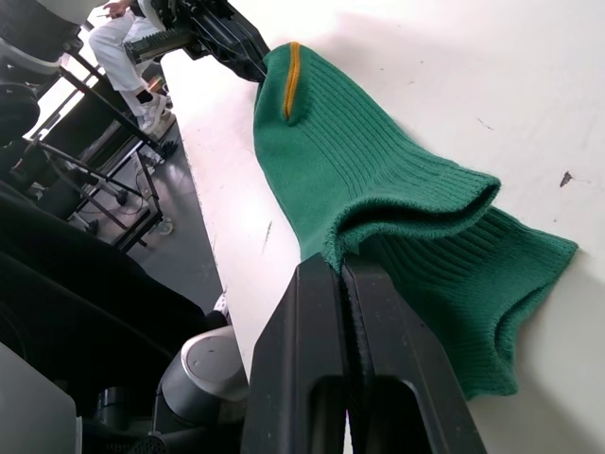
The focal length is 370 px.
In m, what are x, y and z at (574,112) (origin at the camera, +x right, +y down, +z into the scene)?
(0.114, -0.047, 0.154)

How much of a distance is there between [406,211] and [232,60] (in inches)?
8.21

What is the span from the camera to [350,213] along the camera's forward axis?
0.094 meters

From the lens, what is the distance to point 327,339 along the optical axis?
62mm

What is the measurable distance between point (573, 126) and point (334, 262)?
0.134m

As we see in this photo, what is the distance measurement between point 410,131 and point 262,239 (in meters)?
0.108

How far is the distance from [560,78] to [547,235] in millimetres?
89

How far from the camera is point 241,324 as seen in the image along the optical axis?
20.4 centimetres

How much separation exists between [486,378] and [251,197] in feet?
0.619

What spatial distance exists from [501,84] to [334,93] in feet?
0.288

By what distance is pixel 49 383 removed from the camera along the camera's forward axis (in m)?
0.227

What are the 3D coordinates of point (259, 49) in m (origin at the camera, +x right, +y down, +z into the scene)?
(-0.029, -0.120, 0.251)

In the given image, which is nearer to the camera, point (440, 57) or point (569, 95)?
point (569, 95)

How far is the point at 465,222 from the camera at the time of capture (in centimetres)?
10.3

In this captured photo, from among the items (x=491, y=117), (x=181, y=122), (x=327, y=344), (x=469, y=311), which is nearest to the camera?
(x=327, y=344)

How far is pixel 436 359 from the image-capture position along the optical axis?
0.061 metres

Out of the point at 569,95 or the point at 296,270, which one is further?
the point at 569,95

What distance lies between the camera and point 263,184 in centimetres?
26.0

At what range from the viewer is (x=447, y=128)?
0.627ft

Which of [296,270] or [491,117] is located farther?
[491,117]

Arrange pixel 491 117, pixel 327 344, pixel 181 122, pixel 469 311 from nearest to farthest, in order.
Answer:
pixel 327 344 → pixel 469 311 → pixel 491 117 → pixel 181 122

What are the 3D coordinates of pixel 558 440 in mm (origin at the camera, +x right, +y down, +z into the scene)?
(73, 61, 104)

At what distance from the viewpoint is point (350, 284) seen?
75mm
